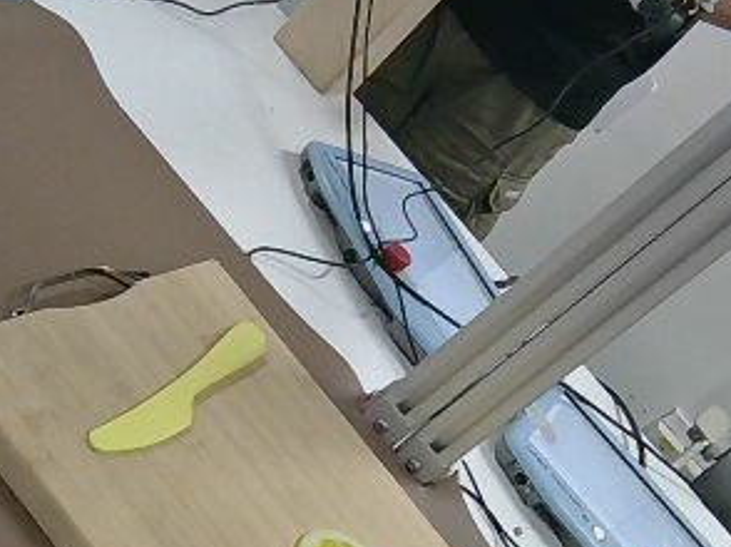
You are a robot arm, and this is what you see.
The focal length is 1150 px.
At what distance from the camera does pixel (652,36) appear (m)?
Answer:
1.552 m
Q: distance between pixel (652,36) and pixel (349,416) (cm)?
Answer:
101.4 cm
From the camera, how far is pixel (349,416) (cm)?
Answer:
70.7 cm
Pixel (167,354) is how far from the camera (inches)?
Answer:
23.6 in
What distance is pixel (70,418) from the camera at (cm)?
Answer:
51.6 cm
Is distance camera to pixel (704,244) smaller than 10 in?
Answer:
no
